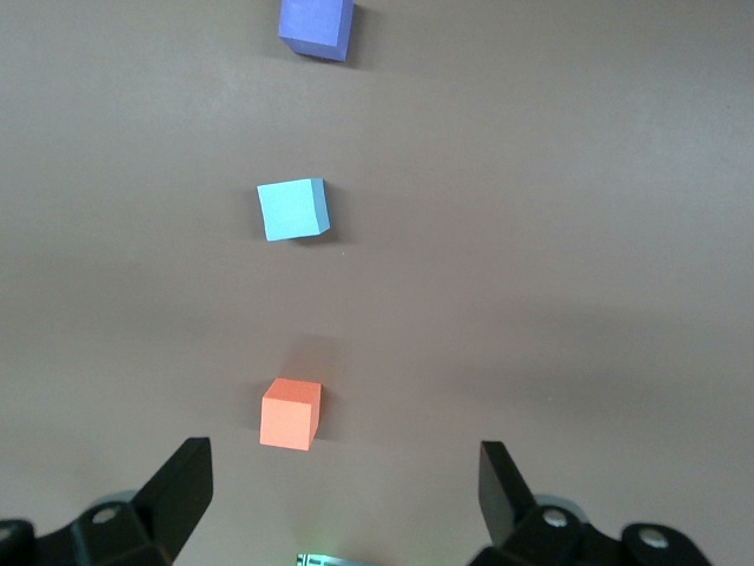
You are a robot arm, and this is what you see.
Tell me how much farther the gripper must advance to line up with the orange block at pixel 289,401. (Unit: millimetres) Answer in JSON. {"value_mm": 370}
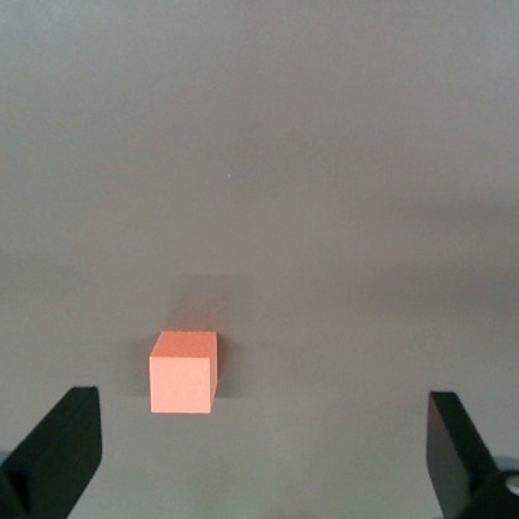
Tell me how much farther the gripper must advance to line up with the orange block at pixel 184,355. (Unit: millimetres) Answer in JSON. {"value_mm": 385}
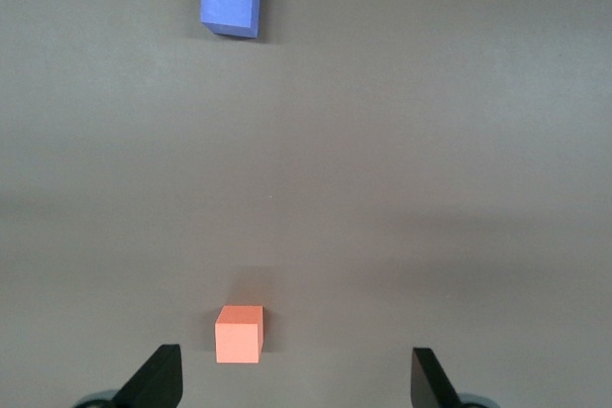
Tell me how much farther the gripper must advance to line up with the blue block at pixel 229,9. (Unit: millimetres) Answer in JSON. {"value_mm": 326}
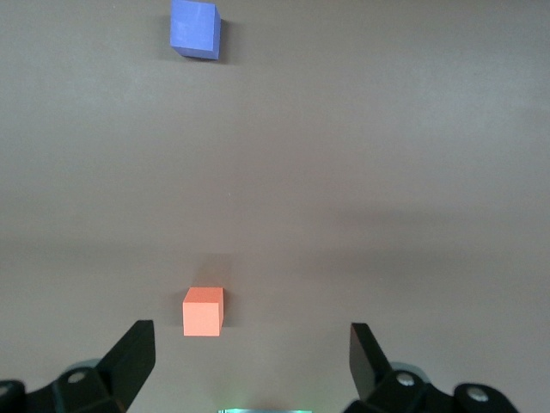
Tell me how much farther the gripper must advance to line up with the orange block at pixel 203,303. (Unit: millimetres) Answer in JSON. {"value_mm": 380}
